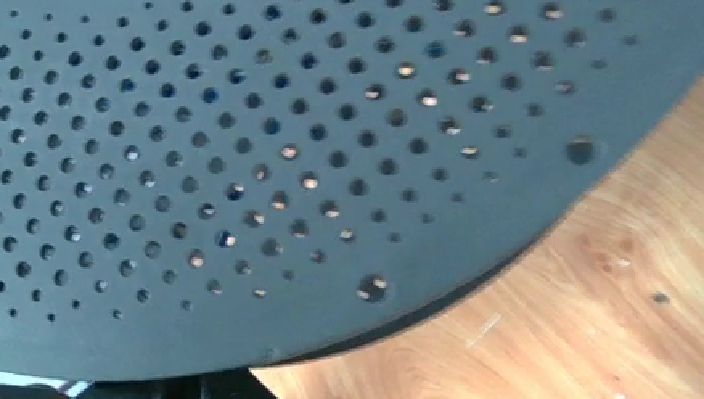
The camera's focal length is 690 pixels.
Measured from the camera, the grey spool at pixel column 187, row 139 is 9 centimeters away.
From the lens, the wooden table at pixel column 669, row 333 is about 26 centimeters away.
The distance between the camera and the point at column 61, row 0 comes out to 10 centimeters.
The grey spool at pixel column 187, row 139 lies at a distance from the wooden table at pixel column 669, row 333 of about 22 centimeters.
The estimated depth of the point at column 108, row 118 from the camera is 10 centimeters.
